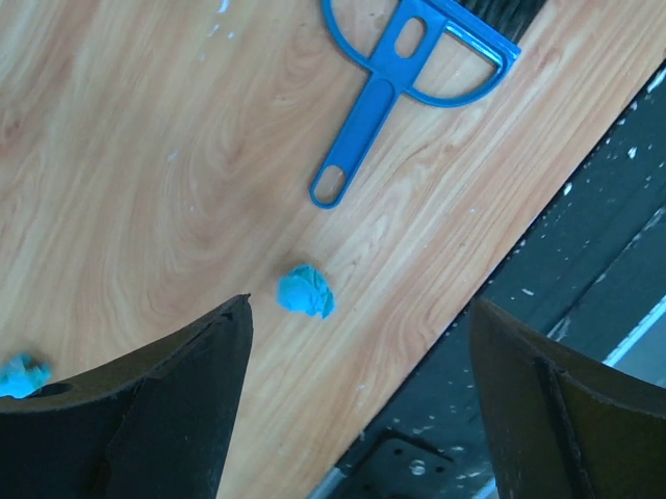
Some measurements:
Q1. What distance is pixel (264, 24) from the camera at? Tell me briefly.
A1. About 8.8 inches.

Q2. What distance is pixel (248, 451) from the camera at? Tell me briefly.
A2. About 12.8 inches.

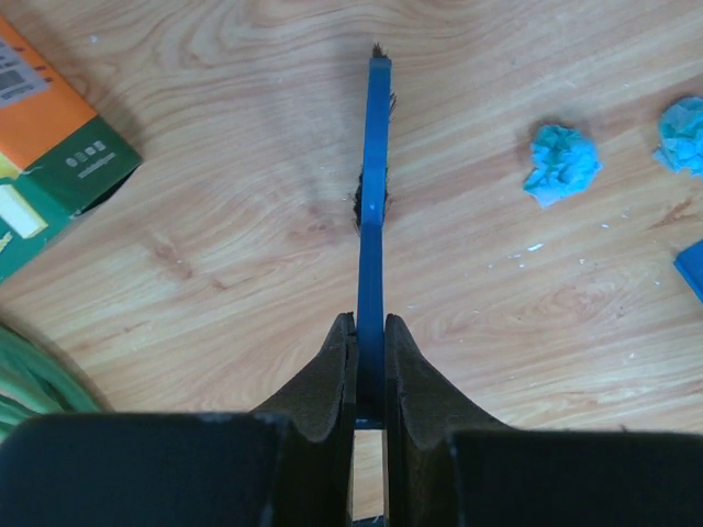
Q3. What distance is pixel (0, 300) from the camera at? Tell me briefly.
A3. About 12.2 inches.

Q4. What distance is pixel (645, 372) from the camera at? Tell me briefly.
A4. About 11.9 inches.

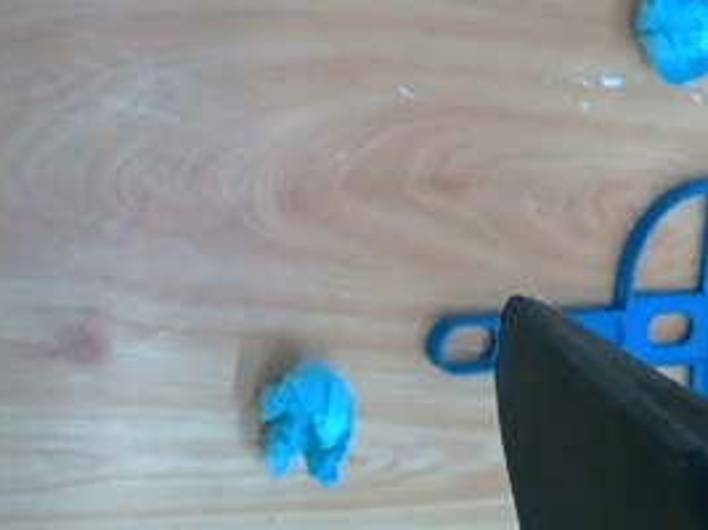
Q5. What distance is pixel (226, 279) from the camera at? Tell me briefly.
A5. About 13.5 inches.

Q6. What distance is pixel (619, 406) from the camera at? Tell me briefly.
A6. About 4.4 inches.

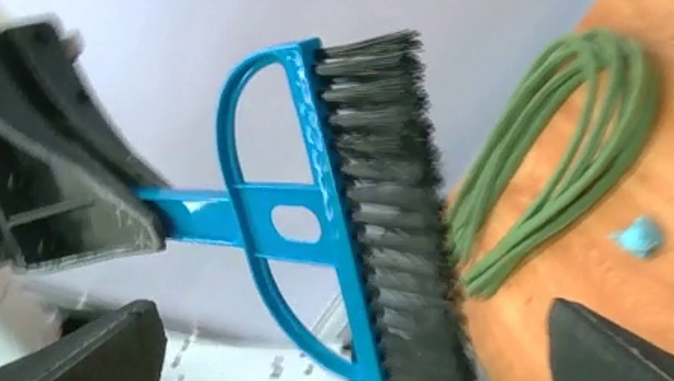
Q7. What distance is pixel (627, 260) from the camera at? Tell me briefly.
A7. About 22.2 inches.

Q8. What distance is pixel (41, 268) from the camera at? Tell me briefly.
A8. About 11.0 inches.

